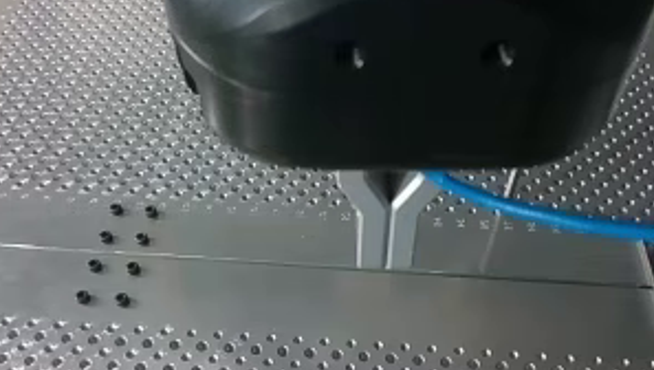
Along the camera's viewing axis, the spot at pixel (190, 289) is 52.4 cm out.
The range from the camera to the spot at pixel (377, 335) is 49.7 cm.
From the viewpoint of this photo, the spot at pixel (124, 78) is 70.5 cm away.
